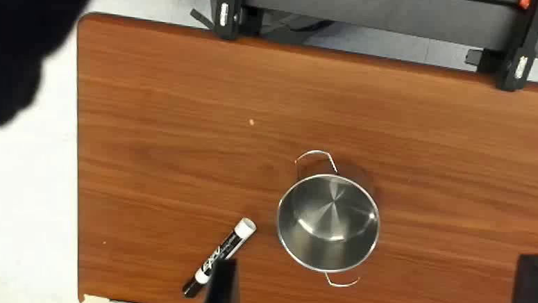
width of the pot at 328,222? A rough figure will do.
Somewhere near 10 cm.
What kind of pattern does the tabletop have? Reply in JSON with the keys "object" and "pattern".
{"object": "tabletop", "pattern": "streaky wood grain"}
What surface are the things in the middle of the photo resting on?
They are resting on a brown tabletop that looks like wood.
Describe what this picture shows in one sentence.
A shiny metal pot with two handles and a black and white marker are on a brown tabletop, seen from above, with dark equipment around the edges of the view.
